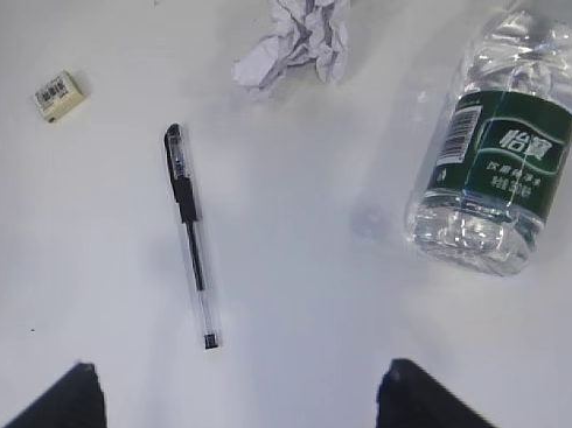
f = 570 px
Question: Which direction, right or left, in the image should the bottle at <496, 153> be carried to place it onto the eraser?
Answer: left

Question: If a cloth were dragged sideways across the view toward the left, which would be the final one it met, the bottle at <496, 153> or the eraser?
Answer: the eraser

